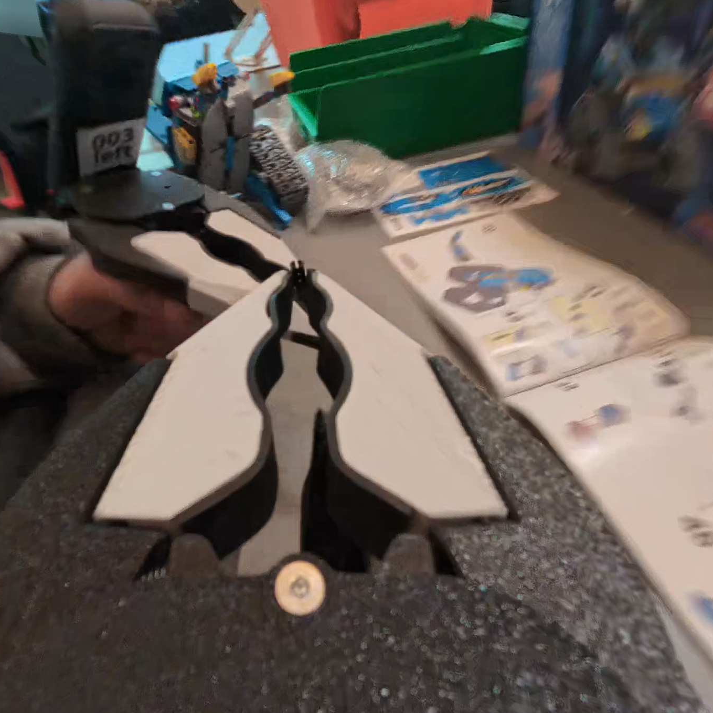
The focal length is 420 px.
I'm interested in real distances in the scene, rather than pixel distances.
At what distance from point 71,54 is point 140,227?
7.6 centimetres

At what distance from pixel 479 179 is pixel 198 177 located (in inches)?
11.77

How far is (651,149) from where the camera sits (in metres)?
0.364

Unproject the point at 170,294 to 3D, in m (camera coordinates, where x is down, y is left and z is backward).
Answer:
(-0.029, 0.085, -0.180)

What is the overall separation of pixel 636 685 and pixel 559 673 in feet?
0.035

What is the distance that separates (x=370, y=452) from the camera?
2.99 inches

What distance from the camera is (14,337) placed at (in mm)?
244

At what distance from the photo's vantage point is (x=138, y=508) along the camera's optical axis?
6.3 centimetres

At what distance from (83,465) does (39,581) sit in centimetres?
1.8

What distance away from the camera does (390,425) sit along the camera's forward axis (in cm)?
8.1

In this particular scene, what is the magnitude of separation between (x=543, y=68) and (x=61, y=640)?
0.557m

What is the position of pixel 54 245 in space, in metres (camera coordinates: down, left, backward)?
(-0.075, 0.202, -0.252)

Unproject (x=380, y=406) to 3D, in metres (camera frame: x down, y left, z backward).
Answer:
(0.009, -0.004, -0.085)

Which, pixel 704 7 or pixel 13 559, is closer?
pixel 13 559

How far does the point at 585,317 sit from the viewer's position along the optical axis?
11.61 inches

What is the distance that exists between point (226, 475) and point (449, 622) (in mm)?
37

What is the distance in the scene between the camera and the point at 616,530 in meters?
0.217

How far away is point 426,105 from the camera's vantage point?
0.479 meters

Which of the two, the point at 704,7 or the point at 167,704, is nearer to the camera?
the point at 167,704

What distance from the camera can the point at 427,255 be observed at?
37.4cm
